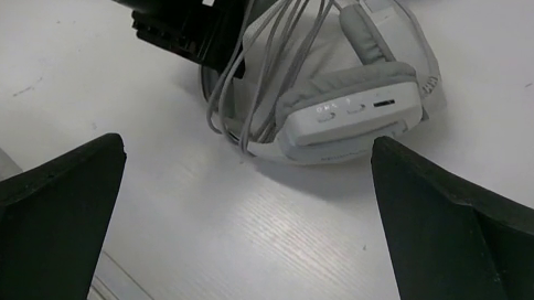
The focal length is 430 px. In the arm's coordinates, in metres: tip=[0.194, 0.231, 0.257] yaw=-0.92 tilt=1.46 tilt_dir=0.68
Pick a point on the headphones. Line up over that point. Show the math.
Headphones: at (327, 117)
Going straight down, the gripper lands at: (333, 275)
Offset right in the image: about 0.015 m
Offset up in the image: about 0.086 m
Image right, in the arm's axes = (cos(yaw), sin(yaw)) = (cos(-0.92), sin(-0.92)) = (0.606, -0.796)
Image up, in the arm's axes = (-sin(yaw), cos(yaw)) = (0.796, 0.606)
Move = offset right * image right + offset up * image up = 0.015 * (0.606, -0.796) + 0.086 * (0.796, 0.606) = (0.078, 0.040) m
Target = tip + move = (0.194, 0.231) + (0.078, 0.040) = (0.272, 0.271) m
Length of the move = sqrt(0.078^2 + 0.040^2) = 0.088 m
Already lined up (within 0.02 m)? 0.088 >= 0.02, so no
